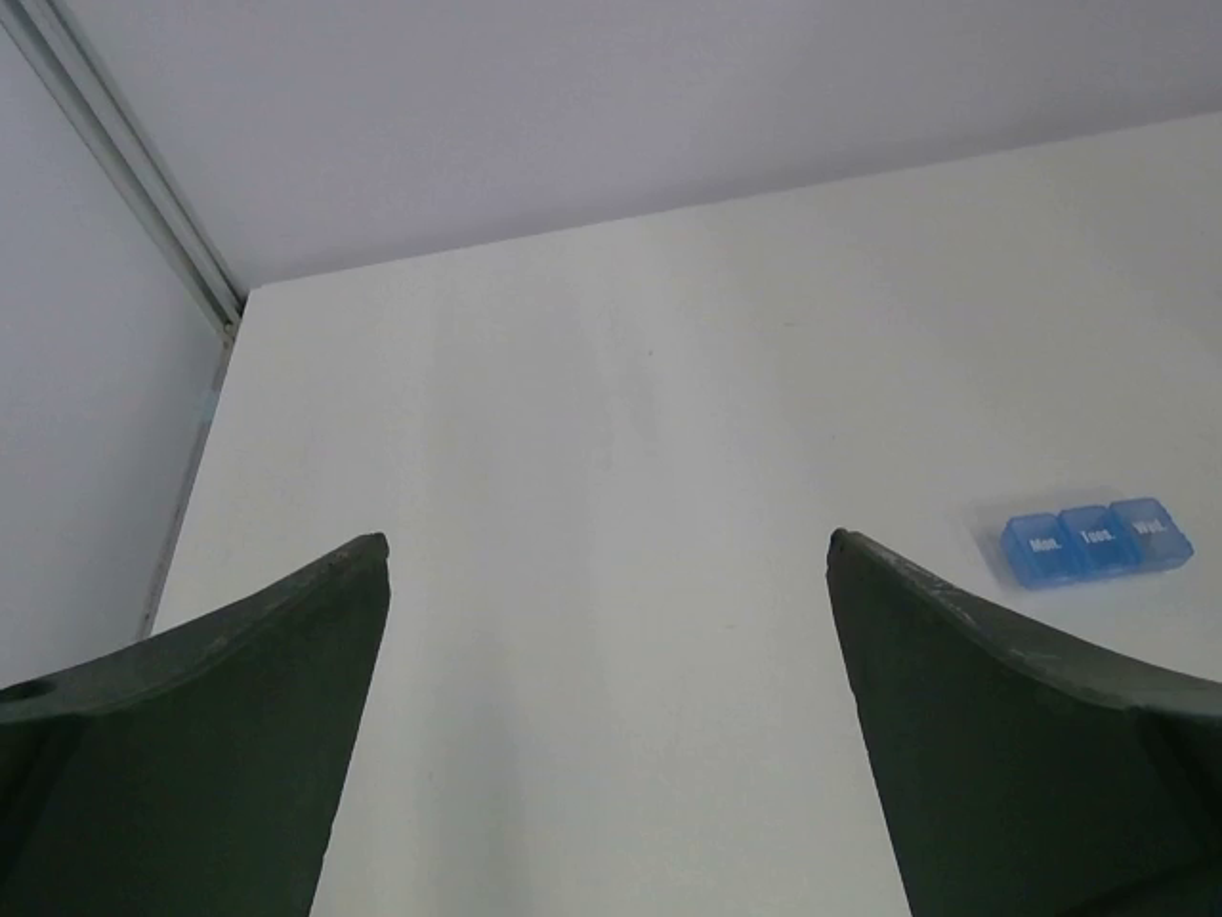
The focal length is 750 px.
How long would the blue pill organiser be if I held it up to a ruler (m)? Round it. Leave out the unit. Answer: 0.09
